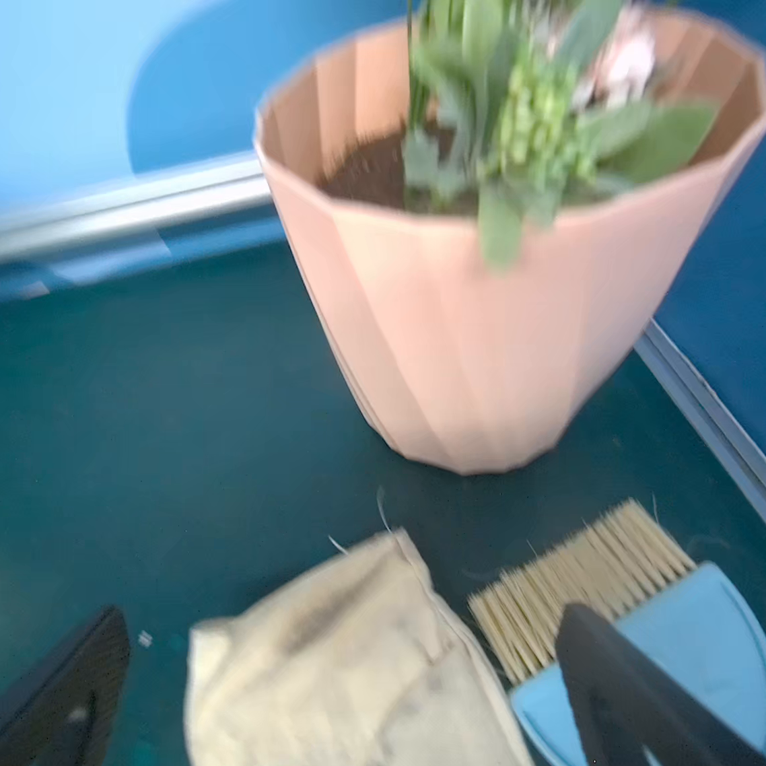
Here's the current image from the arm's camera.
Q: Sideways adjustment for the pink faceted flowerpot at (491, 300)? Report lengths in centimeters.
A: Right 5.5 cm
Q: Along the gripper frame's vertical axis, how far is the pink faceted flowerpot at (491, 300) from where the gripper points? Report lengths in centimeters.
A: Up 4.1 cm
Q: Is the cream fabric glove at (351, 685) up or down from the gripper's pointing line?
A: Down
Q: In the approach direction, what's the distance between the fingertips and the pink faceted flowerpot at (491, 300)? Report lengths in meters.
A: 0.094 m
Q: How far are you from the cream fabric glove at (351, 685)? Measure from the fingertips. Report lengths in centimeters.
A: 15.3 cm
